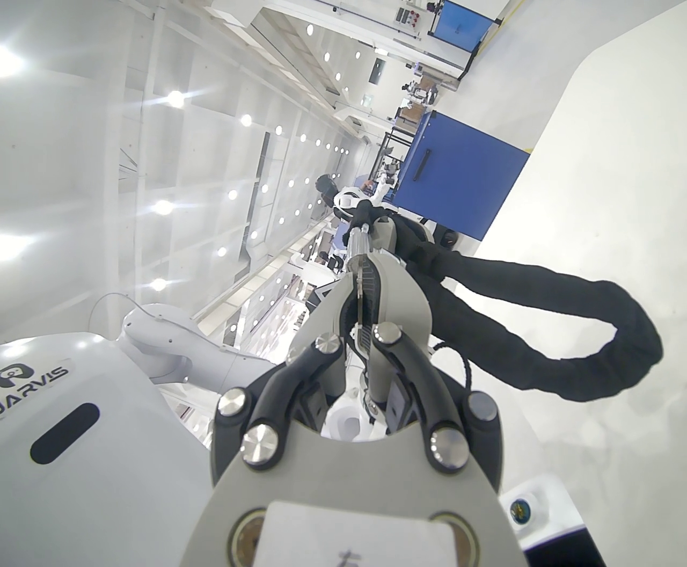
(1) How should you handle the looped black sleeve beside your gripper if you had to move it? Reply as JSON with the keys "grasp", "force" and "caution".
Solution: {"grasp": "close the fingers around the sleeve along the loop", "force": "gentle", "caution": "don't pull hard, kink it or pinch it, as it may contain cables"}
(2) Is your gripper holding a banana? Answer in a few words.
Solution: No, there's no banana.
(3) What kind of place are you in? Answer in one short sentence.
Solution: I'm in a large, bright indoor hall with many ceiling lights and robotic equipment.
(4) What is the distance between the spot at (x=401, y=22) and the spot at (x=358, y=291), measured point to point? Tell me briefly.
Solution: Around 5.47 m.
